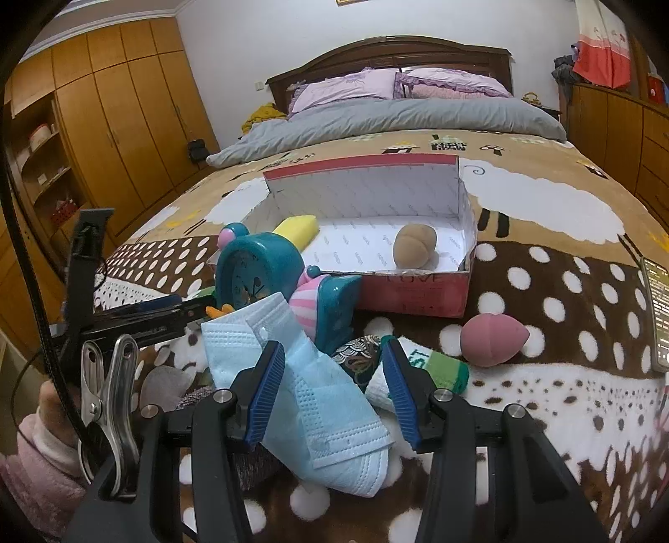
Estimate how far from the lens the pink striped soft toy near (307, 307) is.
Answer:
The camera is 17.4 cm from the pink striped soft toy near (307, 307).
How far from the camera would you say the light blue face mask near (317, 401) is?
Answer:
The depth is 11.7 cm.
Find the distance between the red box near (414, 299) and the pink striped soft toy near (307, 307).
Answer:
That's roughly 8.7 cm.
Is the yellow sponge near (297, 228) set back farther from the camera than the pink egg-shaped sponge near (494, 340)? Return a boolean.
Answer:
true
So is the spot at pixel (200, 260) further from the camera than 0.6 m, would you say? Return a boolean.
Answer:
false
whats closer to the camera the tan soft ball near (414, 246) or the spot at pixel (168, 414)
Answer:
The spot at pixel (168, 414).
